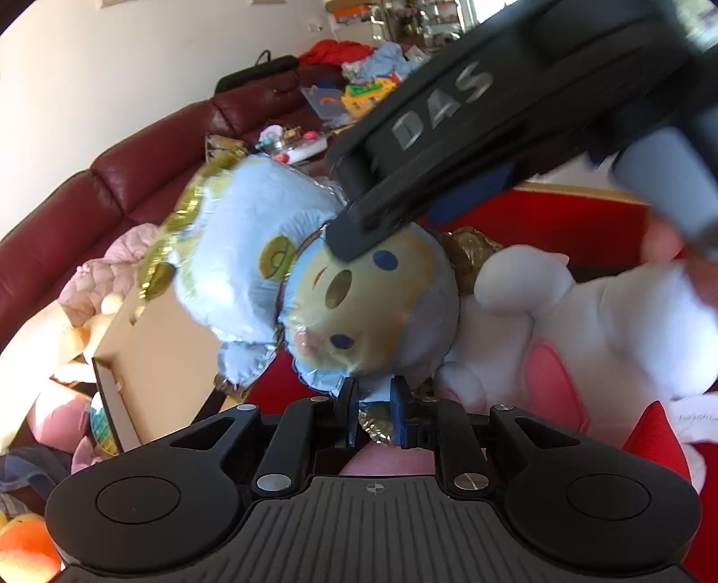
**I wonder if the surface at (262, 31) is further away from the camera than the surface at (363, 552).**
Yep.

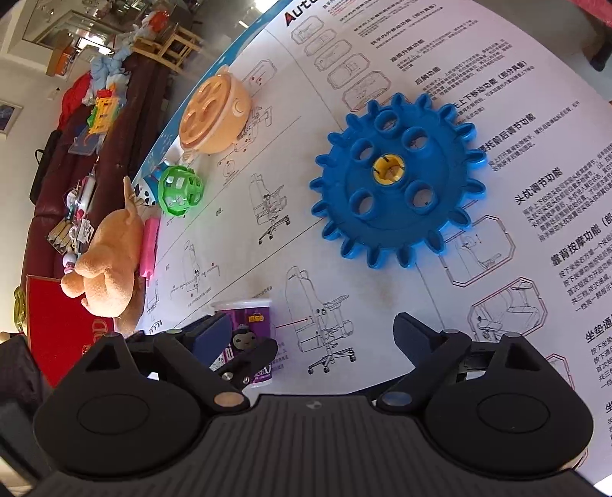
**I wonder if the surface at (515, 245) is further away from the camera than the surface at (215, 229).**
Nope.

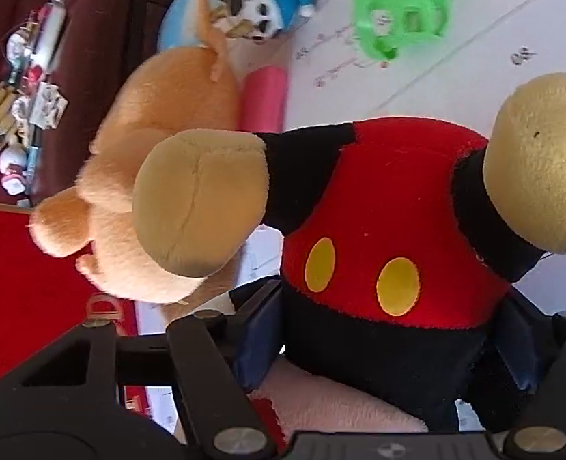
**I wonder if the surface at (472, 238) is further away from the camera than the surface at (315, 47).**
Nope.

